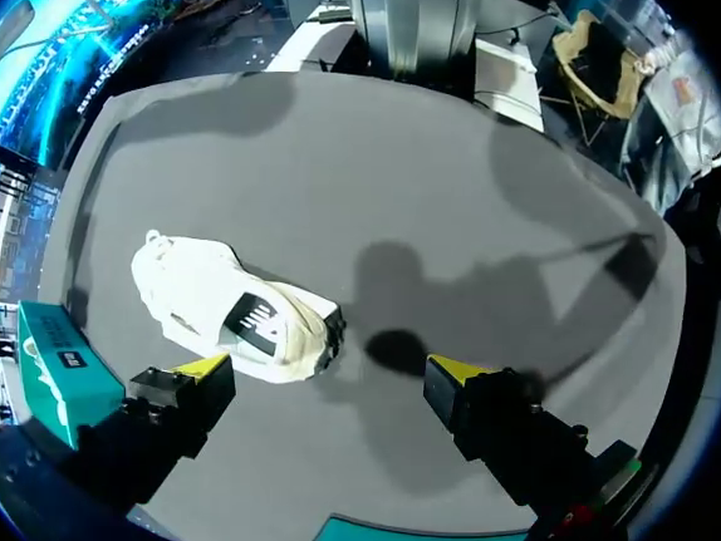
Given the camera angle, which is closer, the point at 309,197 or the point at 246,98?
the point at 309,197

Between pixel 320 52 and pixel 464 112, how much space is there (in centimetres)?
60.0

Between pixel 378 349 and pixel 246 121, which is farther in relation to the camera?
pixel 246 121

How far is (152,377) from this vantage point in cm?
6.3

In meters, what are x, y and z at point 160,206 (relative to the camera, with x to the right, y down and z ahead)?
(-0.315, -0.100, 0.324)

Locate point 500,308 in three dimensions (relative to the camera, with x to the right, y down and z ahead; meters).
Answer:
(0.160, 0.043, 0.271)

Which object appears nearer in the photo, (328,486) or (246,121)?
(328,486)

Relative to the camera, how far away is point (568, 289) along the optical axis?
0.867 ft

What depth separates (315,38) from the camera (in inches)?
24.19

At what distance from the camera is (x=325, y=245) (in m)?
0.29

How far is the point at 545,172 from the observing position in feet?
0.93

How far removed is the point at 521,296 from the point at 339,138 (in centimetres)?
29.7

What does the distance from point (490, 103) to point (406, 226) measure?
551mm

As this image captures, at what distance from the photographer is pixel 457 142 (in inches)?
11.72

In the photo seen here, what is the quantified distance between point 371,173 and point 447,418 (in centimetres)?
27.5

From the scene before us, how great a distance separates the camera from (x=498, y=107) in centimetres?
53.6

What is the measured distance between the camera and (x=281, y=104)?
0.33m
